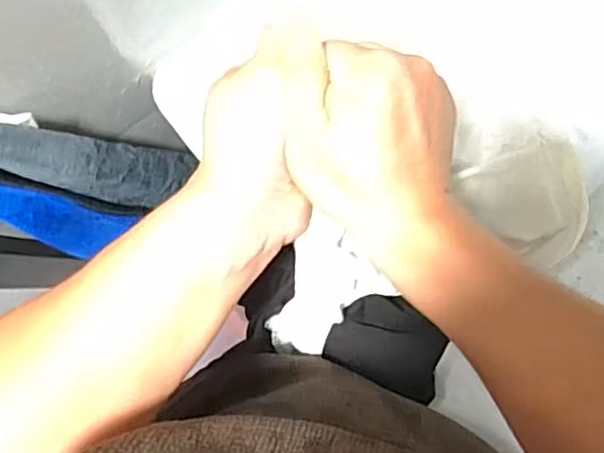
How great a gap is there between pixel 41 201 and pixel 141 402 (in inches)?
9.32

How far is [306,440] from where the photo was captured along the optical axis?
0.267 meters

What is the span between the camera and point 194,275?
0.935 feet

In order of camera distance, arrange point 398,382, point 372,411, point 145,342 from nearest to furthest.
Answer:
point 145,342
point 372,411
point 398,382

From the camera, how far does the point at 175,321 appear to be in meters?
0.287

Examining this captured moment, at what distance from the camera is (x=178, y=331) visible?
0.956 feet

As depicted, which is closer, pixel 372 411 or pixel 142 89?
pixel 372 411

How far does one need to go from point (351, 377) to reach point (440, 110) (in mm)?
176

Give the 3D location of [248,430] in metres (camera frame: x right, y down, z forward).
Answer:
(-0.023, 0.090, 0.276)

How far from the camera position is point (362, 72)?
10.59 inches

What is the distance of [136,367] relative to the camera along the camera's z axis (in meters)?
0.280

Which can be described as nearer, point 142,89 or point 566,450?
point 566,450

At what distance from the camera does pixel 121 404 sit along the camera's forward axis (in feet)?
0.917

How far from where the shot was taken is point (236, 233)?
0.288m

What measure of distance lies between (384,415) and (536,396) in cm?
9.7

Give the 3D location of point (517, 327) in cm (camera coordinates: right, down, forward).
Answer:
(9.2, 4.3, 25.6)

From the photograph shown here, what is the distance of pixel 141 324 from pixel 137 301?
10mm

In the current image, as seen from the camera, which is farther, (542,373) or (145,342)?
(145,342)

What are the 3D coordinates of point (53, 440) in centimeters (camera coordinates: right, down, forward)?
(-10.0, 8.7, 26.0)

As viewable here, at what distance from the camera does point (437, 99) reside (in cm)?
28.4

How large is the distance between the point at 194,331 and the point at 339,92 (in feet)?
0.421

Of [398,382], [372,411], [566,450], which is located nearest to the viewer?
[566,450]

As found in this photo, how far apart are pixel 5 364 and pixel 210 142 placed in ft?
0.423
